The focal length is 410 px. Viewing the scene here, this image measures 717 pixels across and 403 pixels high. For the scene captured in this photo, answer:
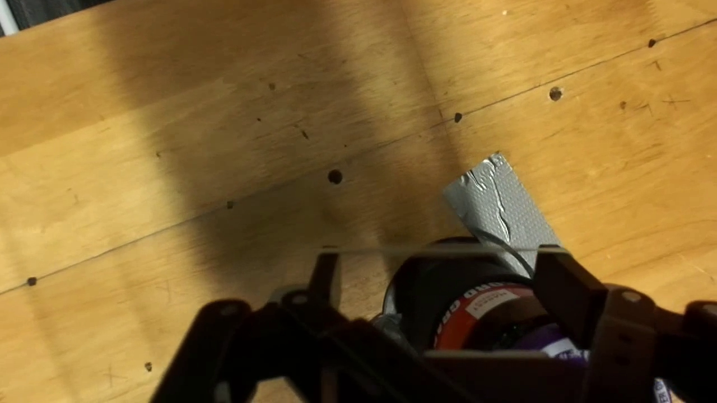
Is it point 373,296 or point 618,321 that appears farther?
point 373,296

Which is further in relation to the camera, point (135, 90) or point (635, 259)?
point (635, 259)

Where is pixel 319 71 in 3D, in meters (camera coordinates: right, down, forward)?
(-0.026, -0.084, 0.260)

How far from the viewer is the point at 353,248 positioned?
268mm

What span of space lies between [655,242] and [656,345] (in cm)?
23.9

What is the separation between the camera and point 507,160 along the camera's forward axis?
0.897ft

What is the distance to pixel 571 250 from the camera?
28.0cm

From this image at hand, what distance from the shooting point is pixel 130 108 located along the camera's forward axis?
0.252 metres

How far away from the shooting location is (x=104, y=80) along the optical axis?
25.0 centimetres

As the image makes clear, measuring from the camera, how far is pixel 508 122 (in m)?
0.272

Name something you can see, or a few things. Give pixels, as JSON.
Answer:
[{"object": "rubber band", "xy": [391, 251]}]

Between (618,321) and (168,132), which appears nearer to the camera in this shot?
(618,321)

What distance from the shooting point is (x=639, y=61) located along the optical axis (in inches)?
10.93

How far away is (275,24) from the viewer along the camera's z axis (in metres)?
0.257

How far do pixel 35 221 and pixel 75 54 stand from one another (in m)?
0.104

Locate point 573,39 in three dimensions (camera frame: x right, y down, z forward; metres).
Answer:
(0.142, -0.109, 0.273)

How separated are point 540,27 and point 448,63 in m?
0.066

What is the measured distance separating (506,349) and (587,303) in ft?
0.121
